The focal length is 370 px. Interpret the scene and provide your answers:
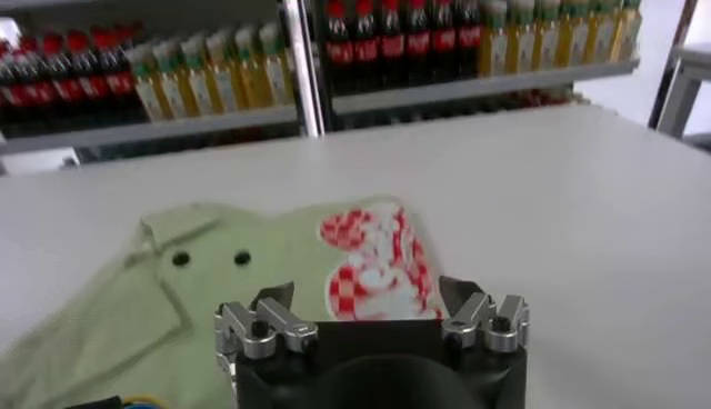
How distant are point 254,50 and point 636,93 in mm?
1633

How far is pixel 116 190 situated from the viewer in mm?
511

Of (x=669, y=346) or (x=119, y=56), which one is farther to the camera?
(x=119, y=56)

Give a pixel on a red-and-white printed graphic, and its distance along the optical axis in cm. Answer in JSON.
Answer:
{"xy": [376, 261], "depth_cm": 32.0}

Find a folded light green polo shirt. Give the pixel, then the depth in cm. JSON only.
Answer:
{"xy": [212, 295], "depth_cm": 30.9}

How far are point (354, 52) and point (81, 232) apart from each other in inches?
31.29

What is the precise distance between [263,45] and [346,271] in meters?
0.865

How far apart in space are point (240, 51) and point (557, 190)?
2.948ft

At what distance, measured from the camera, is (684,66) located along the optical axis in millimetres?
873

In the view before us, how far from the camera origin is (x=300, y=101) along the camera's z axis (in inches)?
37.04

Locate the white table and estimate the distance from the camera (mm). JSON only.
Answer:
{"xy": [579, 199], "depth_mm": 375}

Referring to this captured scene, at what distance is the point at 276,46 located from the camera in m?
0.984

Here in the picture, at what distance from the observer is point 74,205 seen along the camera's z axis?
1.589 ft

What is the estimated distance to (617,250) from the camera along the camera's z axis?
0.304 meters

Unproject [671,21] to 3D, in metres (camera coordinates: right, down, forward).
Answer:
(1.268, -0.761, 1.491)

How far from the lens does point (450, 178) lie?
442 mm

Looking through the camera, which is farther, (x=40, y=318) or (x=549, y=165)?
(x=549, y=165)

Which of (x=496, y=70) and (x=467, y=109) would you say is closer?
(x=496, y=70)

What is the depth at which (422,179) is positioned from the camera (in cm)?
44.6

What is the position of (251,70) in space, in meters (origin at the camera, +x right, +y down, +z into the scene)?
(-0.298, -0.379, 1.009)
